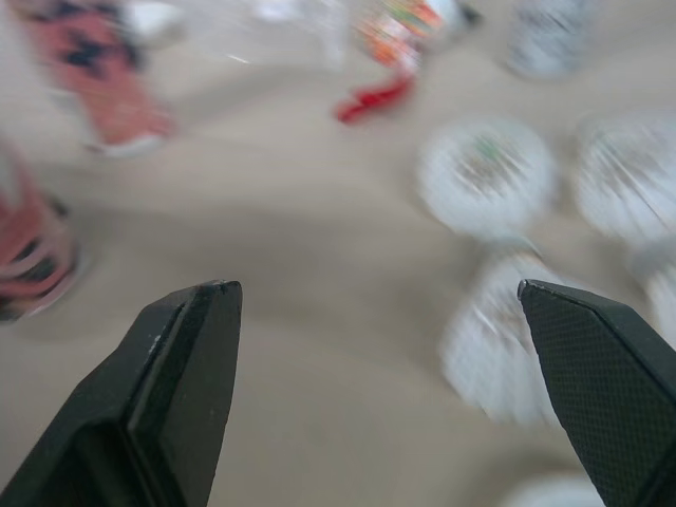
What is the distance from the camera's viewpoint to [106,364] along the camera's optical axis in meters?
0.062

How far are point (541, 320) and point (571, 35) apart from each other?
30.2 centimetres

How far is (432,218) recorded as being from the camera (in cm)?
23.8

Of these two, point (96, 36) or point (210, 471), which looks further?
point (96, 36)

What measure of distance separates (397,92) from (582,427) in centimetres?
29.6

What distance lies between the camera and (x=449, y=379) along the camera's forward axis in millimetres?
169

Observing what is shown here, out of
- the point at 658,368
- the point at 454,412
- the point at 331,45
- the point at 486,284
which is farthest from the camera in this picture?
the point at 331,45

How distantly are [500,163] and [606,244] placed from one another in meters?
0.072

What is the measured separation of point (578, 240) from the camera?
21.9 cm

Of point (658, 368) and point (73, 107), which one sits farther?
point (73, 107)

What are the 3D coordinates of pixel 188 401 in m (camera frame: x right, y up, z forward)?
(-0.023, -0.023, 0.063)

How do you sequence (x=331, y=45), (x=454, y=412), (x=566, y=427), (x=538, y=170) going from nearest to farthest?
(x=566, y=427), (x=454, y=412), (x=538, y=170), (x=331, y=45)

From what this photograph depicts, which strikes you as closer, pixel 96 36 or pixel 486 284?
pixel 486 284

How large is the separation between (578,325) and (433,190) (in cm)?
17.7

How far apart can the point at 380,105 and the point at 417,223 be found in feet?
0.415

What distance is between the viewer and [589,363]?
7.3 cm

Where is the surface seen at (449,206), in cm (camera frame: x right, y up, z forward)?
(6.4, 2.8, 23.9)

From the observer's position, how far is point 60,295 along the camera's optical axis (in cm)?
22.3

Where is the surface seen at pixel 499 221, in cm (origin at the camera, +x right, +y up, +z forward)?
(9.0, 1.9, 23.1)

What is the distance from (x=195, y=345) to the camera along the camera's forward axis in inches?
2.64

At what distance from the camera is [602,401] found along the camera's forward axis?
0.069 metres

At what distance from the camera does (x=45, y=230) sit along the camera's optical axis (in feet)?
0.686

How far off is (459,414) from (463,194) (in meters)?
0.130
